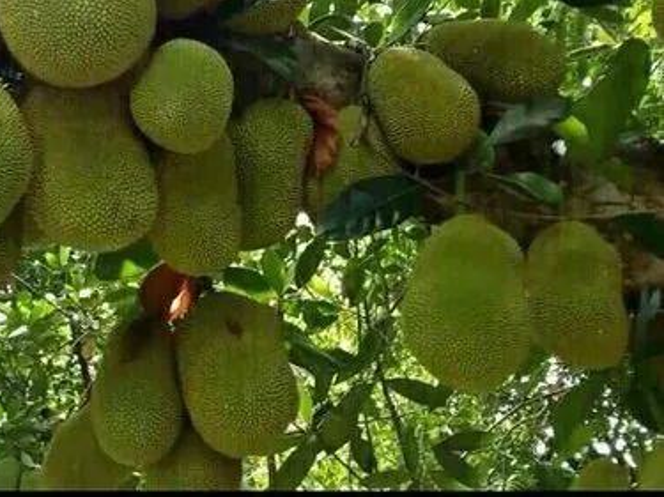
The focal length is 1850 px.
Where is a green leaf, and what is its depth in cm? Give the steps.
Location: (370, 207)
Endpoints: (317, 227), (424, 188)
Size in pixels = √((424 − 317)² + (227 − 188)²) = 114 px
Physical size ≈ 18.4 cm
Distance = focal length × physical size ÷ size in pixels = 1850 × 18.4 ÷ 114 = 298.6 cm
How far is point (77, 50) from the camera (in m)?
2.80
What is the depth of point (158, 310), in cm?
316.4
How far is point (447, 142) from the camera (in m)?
3.08
